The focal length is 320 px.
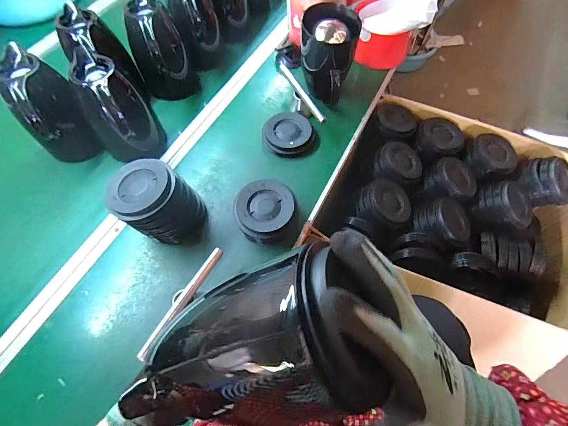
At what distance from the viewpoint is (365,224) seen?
28.78 inches

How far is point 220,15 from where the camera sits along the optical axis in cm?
90.4

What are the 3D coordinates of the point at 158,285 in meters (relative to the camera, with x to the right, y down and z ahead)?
(-0.232, 0.136, 0.623)

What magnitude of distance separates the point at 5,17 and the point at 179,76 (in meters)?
0.59

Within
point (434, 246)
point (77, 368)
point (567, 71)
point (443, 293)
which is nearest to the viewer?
point (77, 368)

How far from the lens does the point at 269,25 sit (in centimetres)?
100.2

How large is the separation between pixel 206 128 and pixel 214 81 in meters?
0.18

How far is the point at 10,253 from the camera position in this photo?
0.66 m

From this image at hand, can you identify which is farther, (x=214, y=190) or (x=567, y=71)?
(x=567, y=71)

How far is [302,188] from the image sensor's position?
71.2cm

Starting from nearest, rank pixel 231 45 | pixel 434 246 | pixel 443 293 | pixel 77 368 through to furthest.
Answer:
1. pixel 77 368
2. pixel 443 293
3. pixel 434 246
4. pixel 231 45

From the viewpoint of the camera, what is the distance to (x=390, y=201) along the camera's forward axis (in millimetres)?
737

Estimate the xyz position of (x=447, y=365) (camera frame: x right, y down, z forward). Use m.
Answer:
(0.121, 0.111, 0.225)

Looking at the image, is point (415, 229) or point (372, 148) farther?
point (372, 148)

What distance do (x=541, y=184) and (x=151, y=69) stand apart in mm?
1006

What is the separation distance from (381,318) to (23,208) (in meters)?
0.79

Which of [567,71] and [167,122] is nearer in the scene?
[167,122]

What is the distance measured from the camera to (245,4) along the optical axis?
0.91 metres

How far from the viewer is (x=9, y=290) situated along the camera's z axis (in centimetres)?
61.8

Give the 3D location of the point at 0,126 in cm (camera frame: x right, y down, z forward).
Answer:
(-63.4, -19.5, 78.4)

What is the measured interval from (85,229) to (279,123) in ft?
1.55

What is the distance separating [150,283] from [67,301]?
0.470 ft

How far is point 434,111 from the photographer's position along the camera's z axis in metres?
0.86
